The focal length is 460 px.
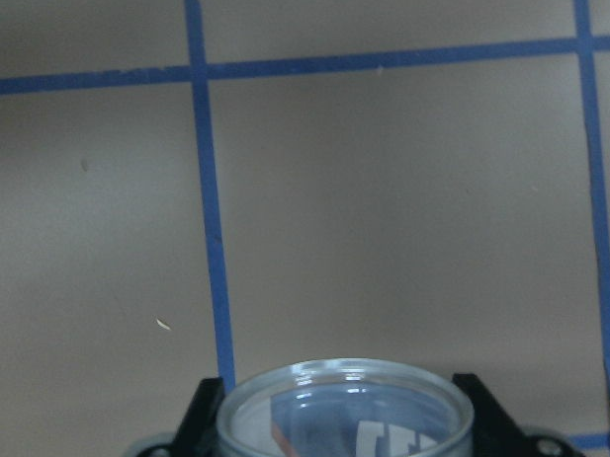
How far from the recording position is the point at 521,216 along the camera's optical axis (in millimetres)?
287

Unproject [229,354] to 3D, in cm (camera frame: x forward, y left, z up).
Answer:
(27.9, 4.6, -7.7)

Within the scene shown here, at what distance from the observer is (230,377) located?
27.9 cm

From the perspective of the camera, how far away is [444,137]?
28.3 centimetres

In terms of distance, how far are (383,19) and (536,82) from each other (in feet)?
0.338

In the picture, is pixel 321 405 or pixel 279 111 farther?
pixel 279 111

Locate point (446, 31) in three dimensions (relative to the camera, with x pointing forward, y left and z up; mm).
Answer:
(282, -87, 121)

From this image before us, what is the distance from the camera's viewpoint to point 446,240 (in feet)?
0.933

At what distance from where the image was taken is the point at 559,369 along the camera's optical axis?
28.9 centimetres

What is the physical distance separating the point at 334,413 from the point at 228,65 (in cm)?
20.6

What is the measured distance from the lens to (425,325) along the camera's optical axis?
285 mm

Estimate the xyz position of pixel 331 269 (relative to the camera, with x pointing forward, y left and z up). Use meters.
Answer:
(0.281, -0.016, -0.025)

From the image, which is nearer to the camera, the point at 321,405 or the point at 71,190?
the point at 321,405

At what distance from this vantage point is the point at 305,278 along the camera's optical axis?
0.920ft

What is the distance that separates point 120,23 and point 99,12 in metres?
0.014

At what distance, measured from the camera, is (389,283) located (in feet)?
0.929

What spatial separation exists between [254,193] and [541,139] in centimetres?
18.1

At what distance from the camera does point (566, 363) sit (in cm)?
28.9

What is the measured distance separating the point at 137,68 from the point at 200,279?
13.2 cm

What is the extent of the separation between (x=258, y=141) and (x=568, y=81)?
0.197 meters
